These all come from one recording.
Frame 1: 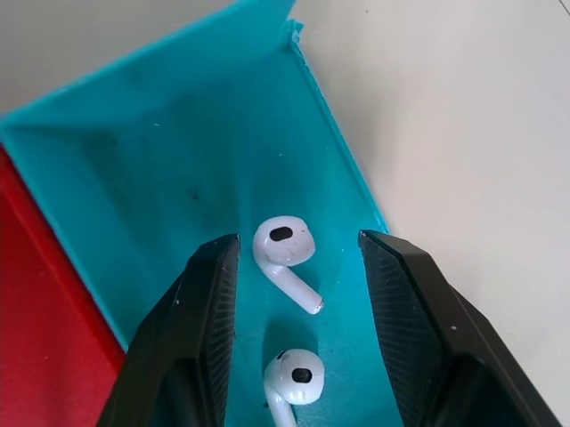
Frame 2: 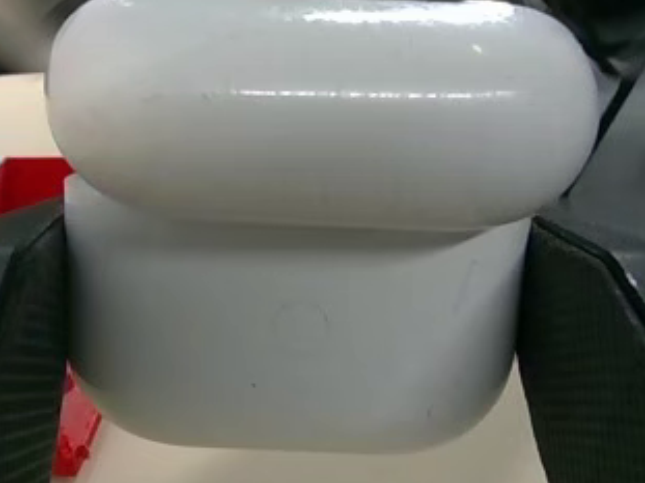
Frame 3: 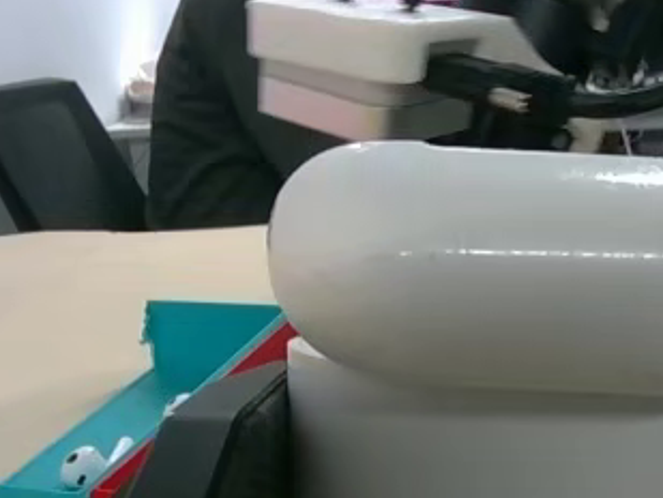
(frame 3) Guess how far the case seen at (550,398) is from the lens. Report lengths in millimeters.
~78 millimeters.
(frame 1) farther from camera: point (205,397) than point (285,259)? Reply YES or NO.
NO.
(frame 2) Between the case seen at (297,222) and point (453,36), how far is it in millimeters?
~23 millimeters.
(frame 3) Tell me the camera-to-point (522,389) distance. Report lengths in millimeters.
~77 millimeters.
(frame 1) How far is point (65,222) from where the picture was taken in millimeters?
~88 millimeters.
